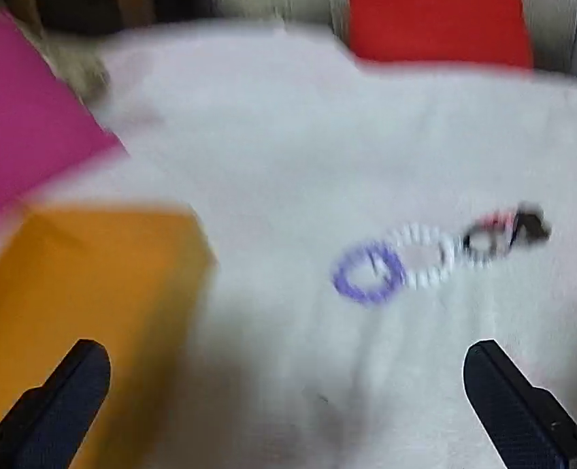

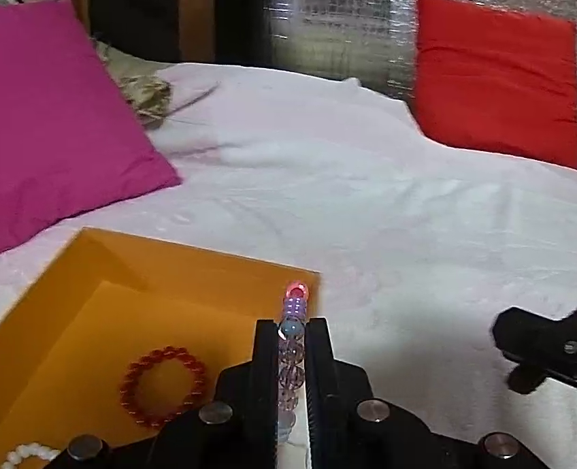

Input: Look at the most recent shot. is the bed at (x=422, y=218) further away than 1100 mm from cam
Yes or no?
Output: no
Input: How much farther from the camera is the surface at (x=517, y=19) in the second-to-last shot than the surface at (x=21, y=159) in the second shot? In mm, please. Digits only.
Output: 319
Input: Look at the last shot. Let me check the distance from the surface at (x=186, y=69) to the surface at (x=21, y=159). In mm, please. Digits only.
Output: 407
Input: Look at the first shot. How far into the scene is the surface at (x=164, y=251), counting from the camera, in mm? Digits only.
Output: 356
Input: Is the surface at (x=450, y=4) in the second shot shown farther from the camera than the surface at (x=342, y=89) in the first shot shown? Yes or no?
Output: yes
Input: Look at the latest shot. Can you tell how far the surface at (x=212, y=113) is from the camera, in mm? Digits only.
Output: 615
